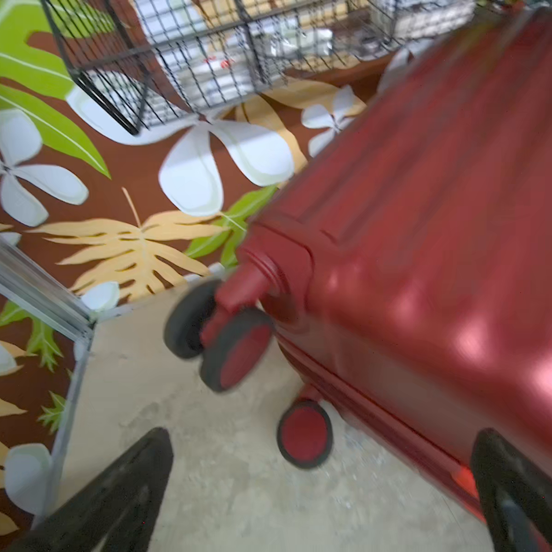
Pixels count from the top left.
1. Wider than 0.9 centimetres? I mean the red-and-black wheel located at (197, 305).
Yes.
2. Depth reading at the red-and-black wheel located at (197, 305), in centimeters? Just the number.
18.2
